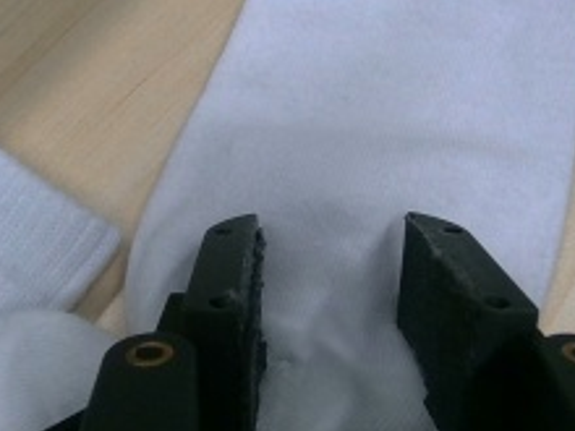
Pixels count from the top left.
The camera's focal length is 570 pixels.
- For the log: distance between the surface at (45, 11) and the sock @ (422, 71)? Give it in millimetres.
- 94 millimetres
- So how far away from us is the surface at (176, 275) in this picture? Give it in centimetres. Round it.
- 10 centimetres
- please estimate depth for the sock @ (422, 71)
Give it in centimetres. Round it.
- 12 centimetres
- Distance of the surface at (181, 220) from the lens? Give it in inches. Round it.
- 4 inches
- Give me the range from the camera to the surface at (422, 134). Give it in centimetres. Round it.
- 11 centimetres
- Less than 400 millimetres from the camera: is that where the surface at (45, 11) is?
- yes
